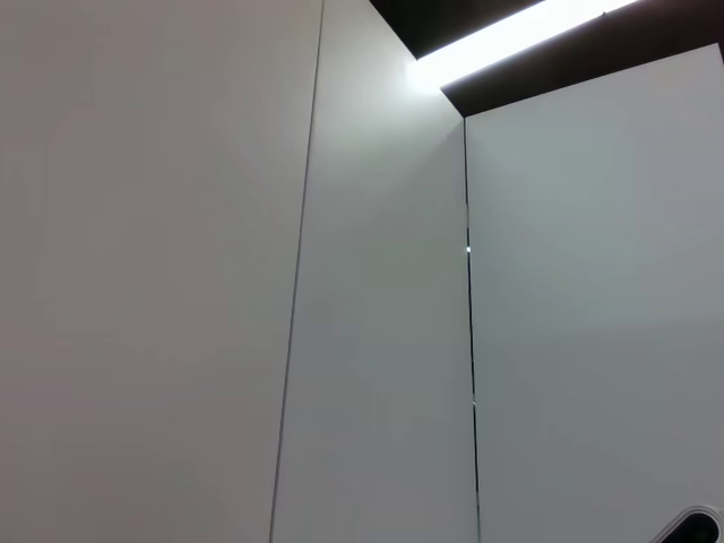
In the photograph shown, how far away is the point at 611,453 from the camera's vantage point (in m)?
0.852

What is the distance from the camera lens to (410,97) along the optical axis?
964 millimetres

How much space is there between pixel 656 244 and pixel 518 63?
81.35 inches

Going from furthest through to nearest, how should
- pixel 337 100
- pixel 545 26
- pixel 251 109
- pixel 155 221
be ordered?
pixel 545 26, pixel 337 100, pixel 251 109, pixel 155 221

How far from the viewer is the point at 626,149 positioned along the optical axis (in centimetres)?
96.2

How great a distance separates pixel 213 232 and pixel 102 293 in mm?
125

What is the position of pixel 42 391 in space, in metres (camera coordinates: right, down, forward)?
(-0.190, 0.072, 0.425)

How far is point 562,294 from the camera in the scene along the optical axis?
37.34 inches

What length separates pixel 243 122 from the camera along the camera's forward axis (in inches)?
25.05

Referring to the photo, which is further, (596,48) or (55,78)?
(596,48)

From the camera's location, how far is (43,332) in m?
0.432

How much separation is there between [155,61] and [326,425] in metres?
0.356

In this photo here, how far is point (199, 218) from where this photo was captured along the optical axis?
0.564m

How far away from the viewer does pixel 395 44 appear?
95.7 centimetres

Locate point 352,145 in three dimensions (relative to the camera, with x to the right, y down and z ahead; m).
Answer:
(-0.002, -0.150, 0.800)

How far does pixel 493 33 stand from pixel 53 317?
7.325 ft

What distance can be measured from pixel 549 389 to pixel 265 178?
0.501 metres

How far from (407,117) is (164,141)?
468 millimetres

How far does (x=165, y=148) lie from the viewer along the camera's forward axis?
0.548 metres

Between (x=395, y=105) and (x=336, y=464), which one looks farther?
(x=395, y=105)

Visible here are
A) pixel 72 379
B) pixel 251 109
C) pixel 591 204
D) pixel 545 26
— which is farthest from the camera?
pixel 545 26

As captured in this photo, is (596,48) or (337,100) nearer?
(337,100)

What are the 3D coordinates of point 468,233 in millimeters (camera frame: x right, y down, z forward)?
(176, -63, 1062)
